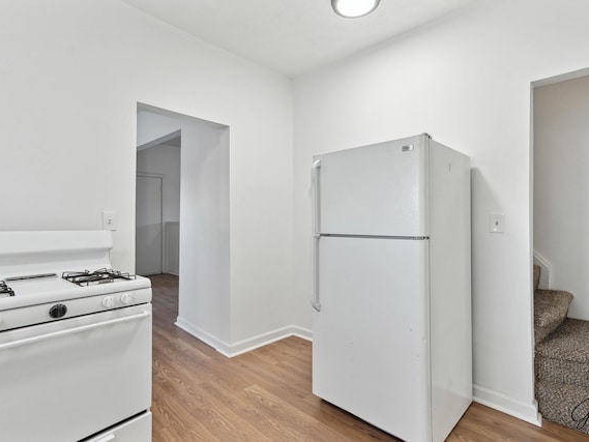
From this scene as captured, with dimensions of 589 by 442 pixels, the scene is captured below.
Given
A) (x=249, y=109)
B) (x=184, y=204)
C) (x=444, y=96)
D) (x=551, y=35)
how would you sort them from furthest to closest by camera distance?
(x=184, y=204)
(x=249, y=109)
(x=444, y=96)
(x=551, y=35)

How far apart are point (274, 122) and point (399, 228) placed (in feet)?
6.22

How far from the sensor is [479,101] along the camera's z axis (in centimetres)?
202

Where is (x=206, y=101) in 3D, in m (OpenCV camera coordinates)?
(-0.71, -0.95, 2.53)

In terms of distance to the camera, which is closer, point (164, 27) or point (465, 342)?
point (465, 342)

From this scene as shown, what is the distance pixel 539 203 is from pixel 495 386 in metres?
1.57

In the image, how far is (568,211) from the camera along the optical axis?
2500 mm

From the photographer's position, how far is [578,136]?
2.43 metres

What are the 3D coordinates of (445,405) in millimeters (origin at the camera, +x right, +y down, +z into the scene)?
(797, 971, 1659)

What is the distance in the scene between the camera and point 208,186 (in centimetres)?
299

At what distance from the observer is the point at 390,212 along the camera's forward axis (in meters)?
1.65

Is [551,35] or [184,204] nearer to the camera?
[551,35]

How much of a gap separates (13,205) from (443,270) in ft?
7.60

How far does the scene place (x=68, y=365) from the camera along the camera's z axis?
4.17ft

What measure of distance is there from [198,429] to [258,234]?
61.6 inches

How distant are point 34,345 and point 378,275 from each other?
1525 mm

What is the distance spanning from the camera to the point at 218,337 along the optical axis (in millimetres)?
2812

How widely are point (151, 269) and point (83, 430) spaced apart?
5.51 metres

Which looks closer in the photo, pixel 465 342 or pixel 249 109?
pixel 465 342

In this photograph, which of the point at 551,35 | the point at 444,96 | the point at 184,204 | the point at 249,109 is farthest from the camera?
the point at 184,204

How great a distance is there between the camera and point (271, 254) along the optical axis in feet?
9.90

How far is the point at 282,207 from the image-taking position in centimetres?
311

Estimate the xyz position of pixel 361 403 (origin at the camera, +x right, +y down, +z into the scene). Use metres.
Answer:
(0.37, 1.01, 1.75)
